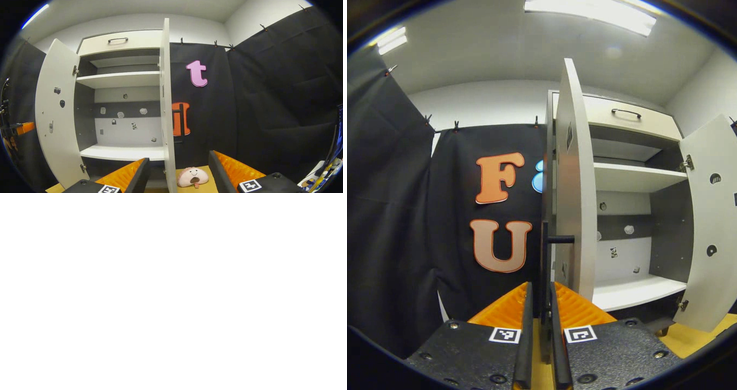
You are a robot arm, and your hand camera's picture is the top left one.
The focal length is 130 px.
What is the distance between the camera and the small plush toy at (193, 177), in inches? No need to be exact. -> The depth is 25 inches.
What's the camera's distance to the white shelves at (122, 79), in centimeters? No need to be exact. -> The depth is 63 centimeters.
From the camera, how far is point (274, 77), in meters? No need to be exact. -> The camera is 0.71 meters from point (274, 77).
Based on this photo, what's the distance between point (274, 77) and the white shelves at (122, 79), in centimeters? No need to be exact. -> They're about 109 centimeters apart.
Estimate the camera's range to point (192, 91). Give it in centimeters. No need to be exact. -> I'd estimate 111 centimeters.
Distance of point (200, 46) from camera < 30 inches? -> nope
